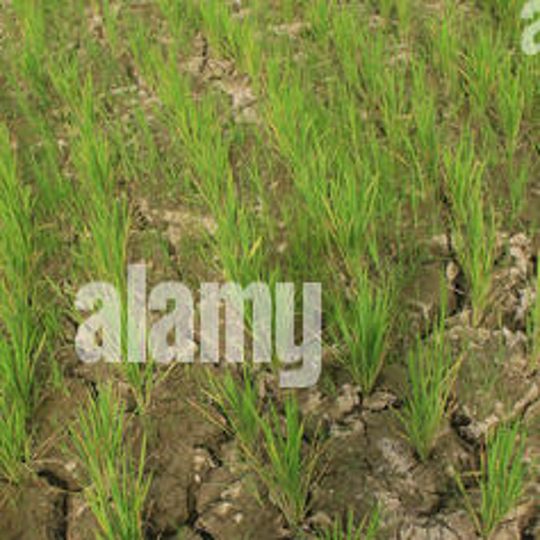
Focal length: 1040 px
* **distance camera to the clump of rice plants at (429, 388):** 1.8 m
